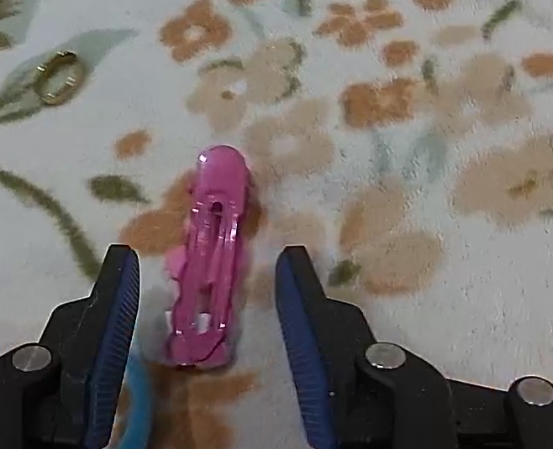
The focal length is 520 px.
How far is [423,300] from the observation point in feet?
0.375

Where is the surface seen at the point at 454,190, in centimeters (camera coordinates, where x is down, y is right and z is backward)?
(-0.7, 4.4, -12.3)

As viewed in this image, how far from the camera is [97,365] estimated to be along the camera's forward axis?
0.081 m

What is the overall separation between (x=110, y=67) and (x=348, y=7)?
8.9 cm

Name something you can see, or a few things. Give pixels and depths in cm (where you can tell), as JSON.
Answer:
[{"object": "pink hair clip", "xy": [206, 272], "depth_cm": 12.9}, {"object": "blue hair tie", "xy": [117, 441]}]

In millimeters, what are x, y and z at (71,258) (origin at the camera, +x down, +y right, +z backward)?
(12, -61, -148)

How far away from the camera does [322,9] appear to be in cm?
15.8

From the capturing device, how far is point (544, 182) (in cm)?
11.6

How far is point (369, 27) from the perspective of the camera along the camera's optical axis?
151mm

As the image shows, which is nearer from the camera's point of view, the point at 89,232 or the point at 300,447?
the point at 300,447

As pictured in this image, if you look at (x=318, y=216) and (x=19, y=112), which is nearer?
(x=318, y=216)

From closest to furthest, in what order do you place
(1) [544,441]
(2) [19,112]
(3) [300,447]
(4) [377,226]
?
(1) [544,441], (3) [300,447], (4) [377,226], (2) [19,112]

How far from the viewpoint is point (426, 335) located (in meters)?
0.110

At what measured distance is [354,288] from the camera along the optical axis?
0.396 ft

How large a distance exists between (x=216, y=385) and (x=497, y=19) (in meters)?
0.128

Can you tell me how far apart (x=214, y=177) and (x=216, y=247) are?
19mm

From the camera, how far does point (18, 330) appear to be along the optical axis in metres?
0.140

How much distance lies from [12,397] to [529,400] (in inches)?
3.21
